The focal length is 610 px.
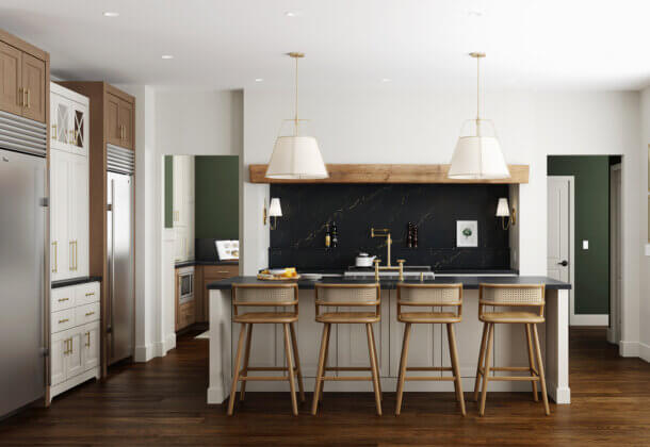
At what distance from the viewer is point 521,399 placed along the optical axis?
4742 mm

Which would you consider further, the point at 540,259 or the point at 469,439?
the point at 540,259

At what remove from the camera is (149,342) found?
6.37 meters

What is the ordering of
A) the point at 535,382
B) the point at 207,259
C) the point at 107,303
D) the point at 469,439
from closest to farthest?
the point at 469,439, the point at 535,382, the point at 107,303, the point at 207,259

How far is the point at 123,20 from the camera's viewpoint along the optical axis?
4.36 metres

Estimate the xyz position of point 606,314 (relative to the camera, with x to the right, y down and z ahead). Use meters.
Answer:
(3.71, 1.20, 8.05)

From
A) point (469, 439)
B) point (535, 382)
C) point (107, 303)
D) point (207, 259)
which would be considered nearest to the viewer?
point (469, 439)

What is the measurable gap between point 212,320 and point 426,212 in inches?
125

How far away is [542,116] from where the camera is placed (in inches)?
257

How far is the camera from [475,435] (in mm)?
3945

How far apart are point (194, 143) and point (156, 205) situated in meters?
0.79

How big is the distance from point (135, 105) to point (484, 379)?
4.38 metres

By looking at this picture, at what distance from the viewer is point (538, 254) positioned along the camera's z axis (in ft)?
21.1

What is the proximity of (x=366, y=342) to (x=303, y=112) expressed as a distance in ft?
8.97

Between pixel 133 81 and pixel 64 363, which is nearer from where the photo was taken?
pixel 64 363

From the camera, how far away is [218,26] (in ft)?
14.6

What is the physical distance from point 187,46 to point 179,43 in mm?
98

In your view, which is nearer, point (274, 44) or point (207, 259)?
point (274, 44)

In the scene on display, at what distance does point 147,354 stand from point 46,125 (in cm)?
267

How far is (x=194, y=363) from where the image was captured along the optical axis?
6.09 metres

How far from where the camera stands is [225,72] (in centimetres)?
582

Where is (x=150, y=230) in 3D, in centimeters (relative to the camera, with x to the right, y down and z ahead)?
(-184, 7, 644)

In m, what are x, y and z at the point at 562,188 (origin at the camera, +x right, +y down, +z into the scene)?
(3.08, -0.45, 7.95)
